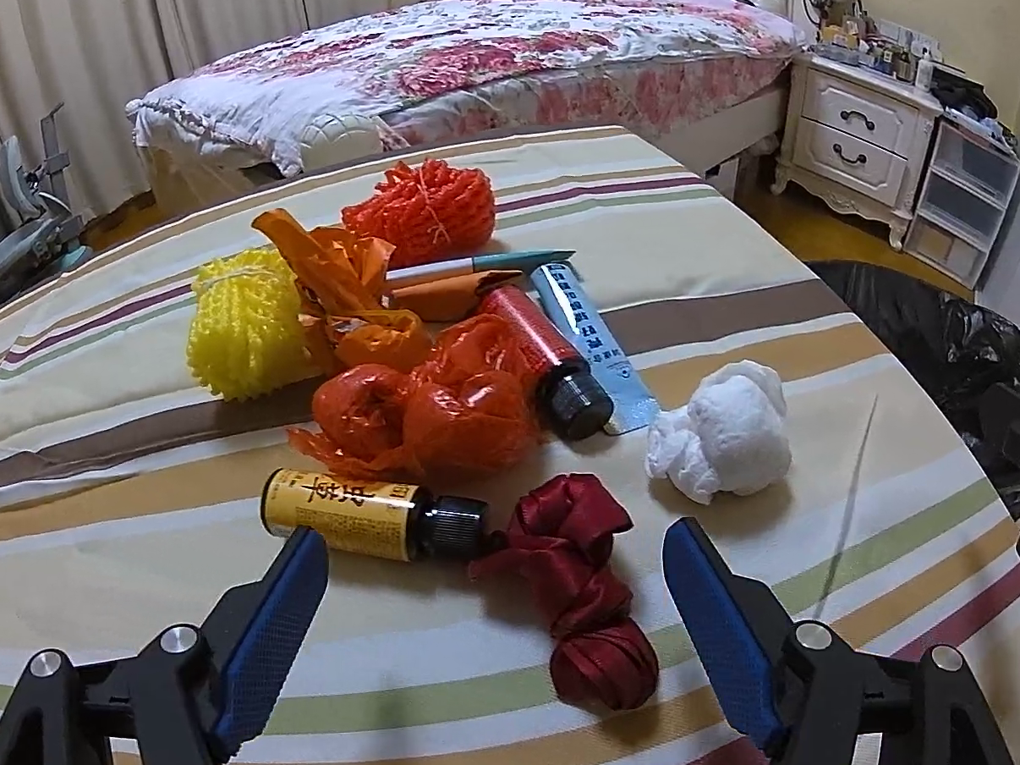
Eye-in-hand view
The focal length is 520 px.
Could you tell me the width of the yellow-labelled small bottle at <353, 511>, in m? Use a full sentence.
A gripper closing on the yellow-labelled small bottle at <353, 511> needs an opening of about 0.02 meters.
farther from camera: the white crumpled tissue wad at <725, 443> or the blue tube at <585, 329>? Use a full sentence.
Of the white crumpled tissue wad at <725, 443> and the blue tube at <585, 329>, the one sitting further away is the blue tube.
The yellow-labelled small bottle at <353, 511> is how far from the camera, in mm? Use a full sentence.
The yellow-labelled small bottle at <353, 511> sits 148 millimeters from the camera.
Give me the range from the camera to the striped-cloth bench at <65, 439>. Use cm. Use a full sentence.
The striped-cloth bench at <65, 439> appears at a camera distance of 21 centimeters.
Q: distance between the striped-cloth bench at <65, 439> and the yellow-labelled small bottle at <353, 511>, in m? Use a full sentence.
A string stretched from the striped-cloth bench at <65, 439> to the yellow-labelled small bottle at <353, 511> would measure 0.20 meters.
